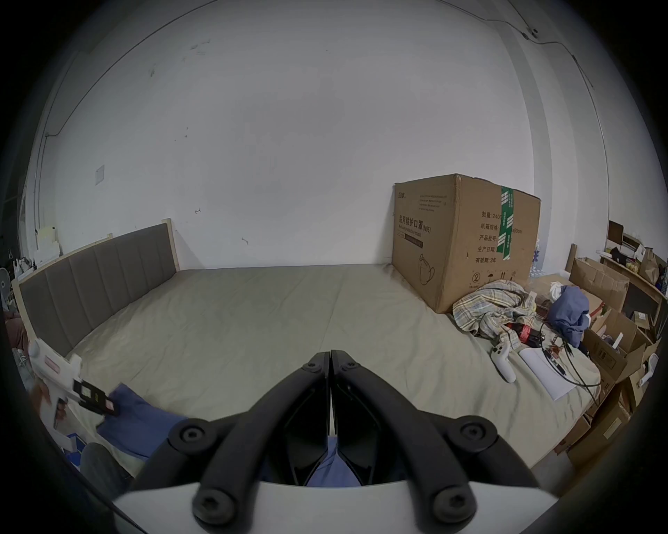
I need to know which of the point at (440, 124) and the point at (189, 310) is farther from the camera.
=> the point at (440, 124)
So which is further, the point at (347, 204) or the point at (212, 380)?
=> the point at (347, 204)
How far back from the lens is the point at (276, 196)?
=> 1076 millimetres
